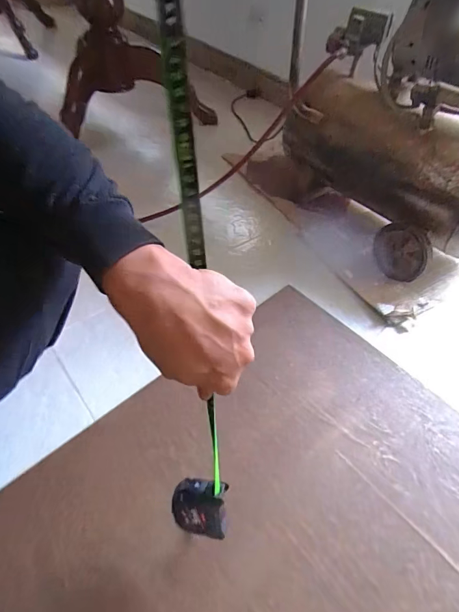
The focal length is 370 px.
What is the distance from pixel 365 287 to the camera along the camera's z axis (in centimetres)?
82.3

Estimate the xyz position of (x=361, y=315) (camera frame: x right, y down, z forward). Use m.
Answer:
(0.295, 0.019, 0.798)

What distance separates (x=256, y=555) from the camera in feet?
1.685

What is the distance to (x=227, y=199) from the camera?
41.77 inches

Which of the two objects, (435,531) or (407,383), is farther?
(407,383)

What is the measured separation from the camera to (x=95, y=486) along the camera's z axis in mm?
568

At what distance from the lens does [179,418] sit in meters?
0.641

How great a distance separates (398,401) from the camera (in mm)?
666

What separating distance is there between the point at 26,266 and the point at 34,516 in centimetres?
36.2

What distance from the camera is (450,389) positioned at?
2.524ft

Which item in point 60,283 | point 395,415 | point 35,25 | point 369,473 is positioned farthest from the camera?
point 35,25

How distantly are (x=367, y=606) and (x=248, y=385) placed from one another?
0.342m

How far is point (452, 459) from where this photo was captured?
1.977ft

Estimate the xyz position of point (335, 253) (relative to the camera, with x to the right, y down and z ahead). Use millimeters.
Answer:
(275, -135, 924)

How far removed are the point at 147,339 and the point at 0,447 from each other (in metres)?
0.449

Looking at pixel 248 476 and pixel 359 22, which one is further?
pixel 359 22

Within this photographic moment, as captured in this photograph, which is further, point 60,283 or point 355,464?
point 355,464

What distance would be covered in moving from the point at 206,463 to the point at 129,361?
0.238m

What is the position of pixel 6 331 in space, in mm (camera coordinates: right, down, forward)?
(-241, 27, 411)

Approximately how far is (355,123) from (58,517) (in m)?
0.951

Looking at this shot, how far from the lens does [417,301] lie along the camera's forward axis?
81.7 centimetres

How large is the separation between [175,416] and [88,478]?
0.510 ft

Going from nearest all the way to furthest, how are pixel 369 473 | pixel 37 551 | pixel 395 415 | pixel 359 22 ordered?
pixel 37 551 → pixel 369 473 → pixel 395 415 → pixel 359 22
